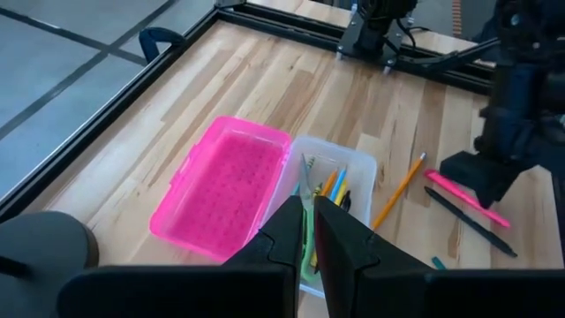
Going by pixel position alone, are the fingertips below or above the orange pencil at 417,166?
below
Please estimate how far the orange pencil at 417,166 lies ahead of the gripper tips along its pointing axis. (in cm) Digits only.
35.2
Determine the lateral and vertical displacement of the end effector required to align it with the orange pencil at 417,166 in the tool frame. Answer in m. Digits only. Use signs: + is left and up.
-0.212, -0.116
